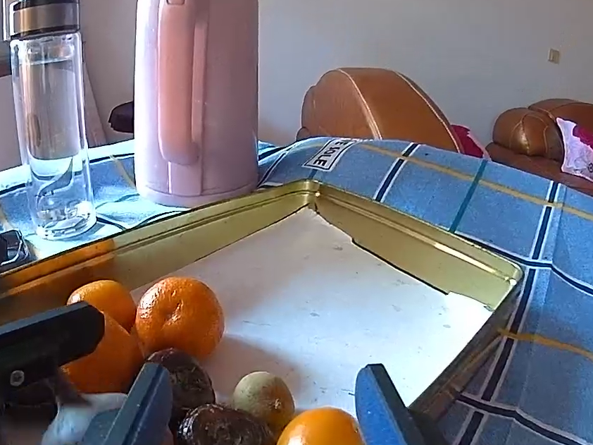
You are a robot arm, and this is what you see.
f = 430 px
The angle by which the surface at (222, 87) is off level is 89 degrees.
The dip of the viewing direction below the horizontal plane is 27 degrees.
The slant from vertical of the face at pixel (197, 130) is 1 degree.
